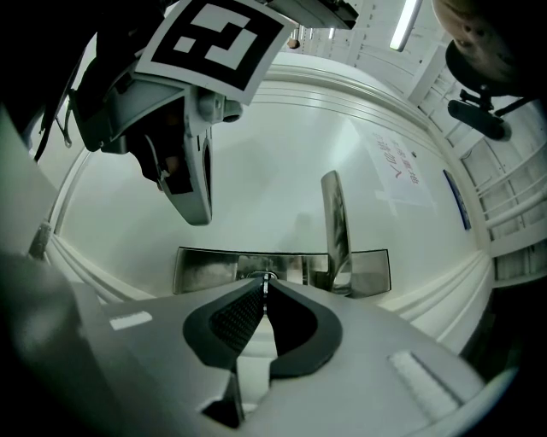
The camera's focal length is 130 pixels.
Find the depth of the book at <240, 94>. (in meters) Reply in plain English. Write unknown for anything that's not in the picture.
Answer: unknown
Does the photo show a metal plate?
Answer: Yes
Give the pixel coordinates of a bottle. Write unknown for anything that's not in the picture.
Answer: unknown
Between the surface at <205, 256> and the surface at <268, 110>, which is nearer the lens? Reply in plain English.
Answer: The surface at <205, 256>, it seems.
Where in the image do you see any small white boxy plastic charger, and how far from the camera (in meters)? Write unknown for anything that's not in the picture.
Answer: unknown
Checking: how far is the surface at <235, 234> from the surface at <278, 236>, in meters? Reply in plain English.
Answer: I'd say 0.061 meters.
